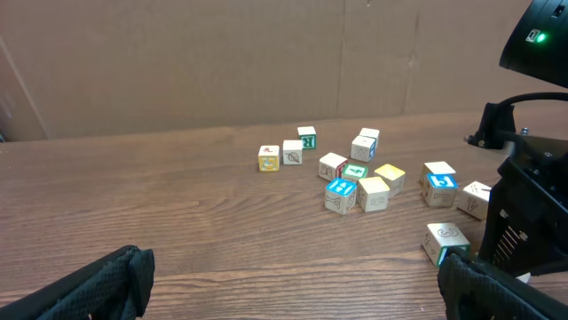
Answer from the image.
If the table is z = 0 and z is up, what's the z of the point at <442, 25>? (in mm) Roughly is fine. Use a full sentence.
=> Relative to the table, the height of the point at <442, 25> is 179mm.
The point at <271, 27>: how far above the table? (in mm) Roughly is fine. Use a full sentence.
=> The point at <271, 27> is 188mm above the table.
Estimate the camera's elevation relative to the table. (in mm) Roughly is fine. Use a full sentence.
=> The lens's height over the table is 244mm.
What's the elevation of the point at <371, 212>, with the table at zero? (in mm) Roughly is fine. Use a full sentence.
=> The point at <371, 212> is 0mm above the table.
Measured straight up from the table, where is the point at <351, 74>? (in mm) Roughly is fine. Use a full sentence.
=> The point at <351, 74> is 93mm above the table.
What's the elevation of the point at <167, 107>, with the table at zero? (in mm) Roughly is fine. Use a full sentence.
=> The point at <167, 107> is 40mm above the table.
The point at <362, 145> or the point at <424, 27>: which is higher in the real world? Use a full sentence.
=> Of the point at <362, 145> and the point at <424, 27>, the point at <424, 27> is higher.
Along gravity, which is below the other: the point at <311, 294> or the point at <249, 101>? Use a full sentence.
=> Of the point at <311, 294> and the point at <249, 101>, the point at <311, 294> is lower.
